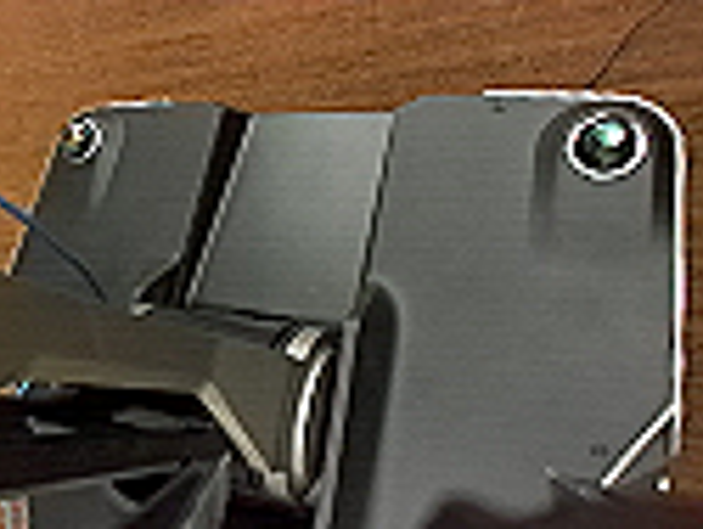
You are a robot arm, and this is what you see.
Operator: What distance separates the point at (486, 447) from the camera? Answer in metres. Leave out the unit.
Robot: 0.392
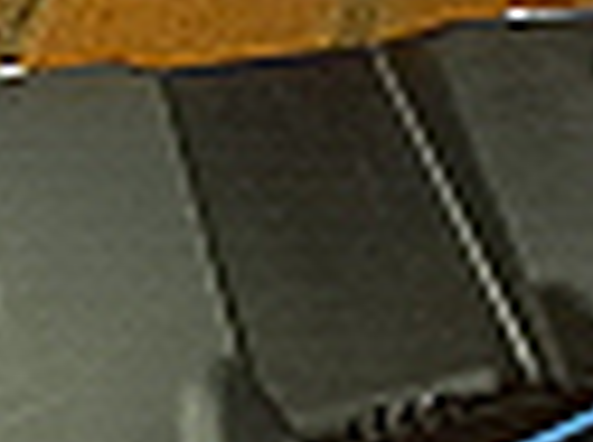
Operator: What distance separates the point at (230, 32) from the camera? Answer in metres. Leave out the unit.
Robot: 0.845
